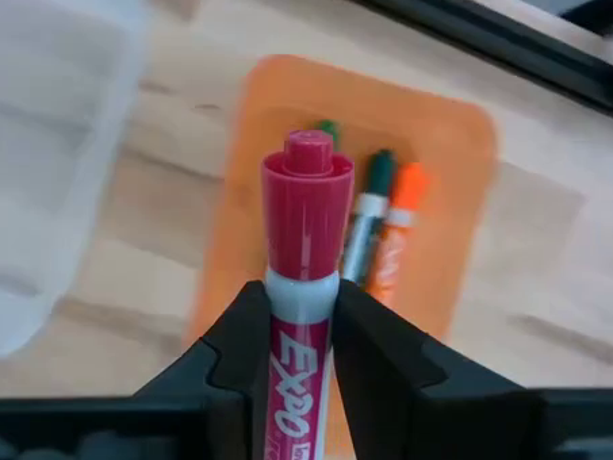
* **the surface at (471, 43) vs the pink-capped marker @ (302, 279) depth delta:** 175mm
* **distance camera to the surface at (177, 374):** 63mm
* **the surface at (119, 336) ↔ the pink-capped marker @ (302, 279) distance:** 210mm
